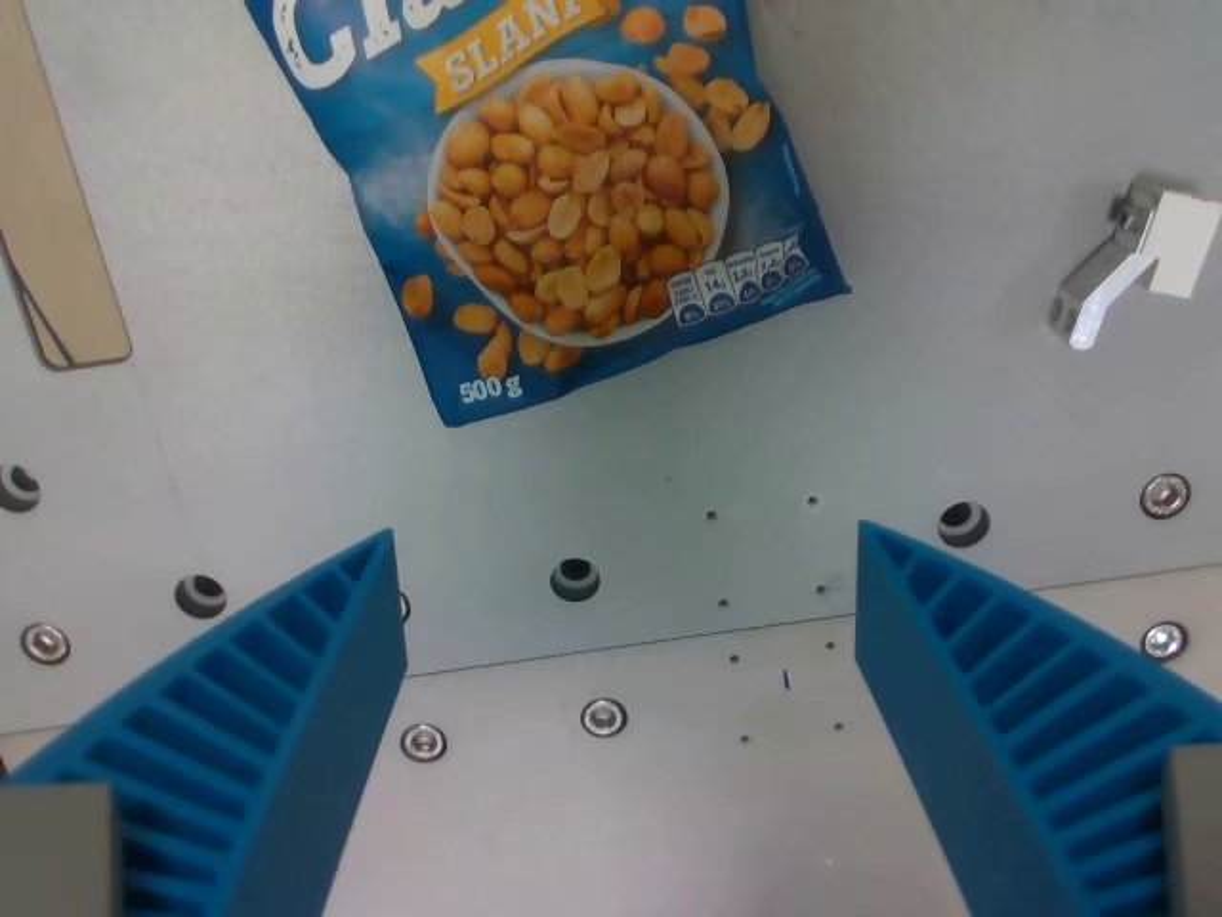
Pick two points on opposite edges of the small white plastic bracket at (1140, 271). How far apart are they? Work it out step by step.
Actual size ≈ 3.2 cm
Endpoints: (1100, 245), (1180, 297)
Size in pixels = √((1180 − 1100)² + (297 − 245)²) = 95 px
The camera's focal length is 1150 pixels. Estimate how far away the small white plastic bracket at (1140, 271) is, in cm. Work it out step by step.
Depth = focal length × actual size / size in pixels = 1150 × 3.2 / 95 = 38.7 cm
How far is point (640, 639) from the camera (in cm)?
48.2
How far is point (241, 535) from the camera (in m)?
0.457
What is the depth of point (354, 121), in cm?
34.9
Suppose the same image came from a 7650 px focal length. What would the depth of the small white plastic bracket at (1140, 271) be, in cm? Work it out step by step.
Depth = focal length × actual size / size in pixels = 7650 × 3.2 / 95 = 257.7 cm
